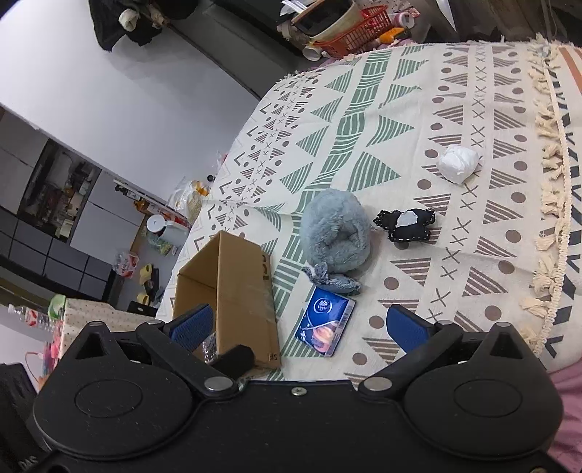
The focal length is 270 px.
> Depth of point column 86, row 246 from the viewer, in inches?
roughly 78.7 inches
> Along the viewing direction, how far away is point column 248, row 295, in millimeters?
roughly 346 millimeters
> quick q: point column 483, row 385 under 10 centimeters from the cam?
yes
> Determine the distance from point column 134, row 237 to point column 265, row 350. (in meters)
roughly 2.593 meters
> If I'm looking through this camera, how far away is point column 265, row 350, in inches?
roughly 12.2 inches
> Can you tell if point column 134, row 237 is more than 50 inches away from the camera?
yes
